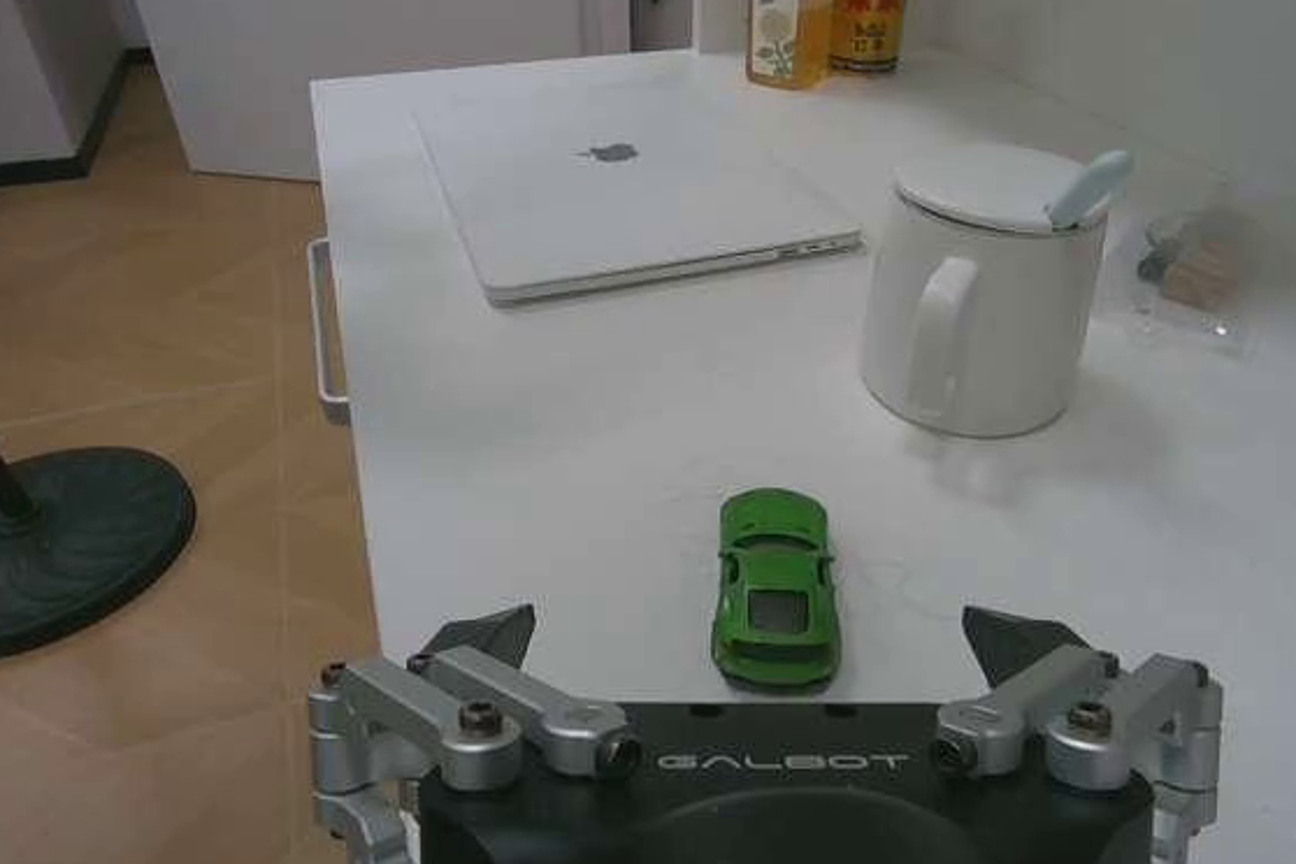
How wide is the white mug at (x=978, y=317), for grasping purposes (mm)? 85 millimeters
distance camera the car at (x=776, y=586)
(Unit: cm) 27.0 centimeters
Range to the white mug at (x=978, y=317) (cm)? 33.4 centimeters
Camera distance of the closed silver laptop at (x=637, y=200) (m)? 0.520 meters
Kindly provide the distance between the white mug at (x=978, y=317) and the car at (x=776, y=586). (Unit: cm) 13.4 centimeters
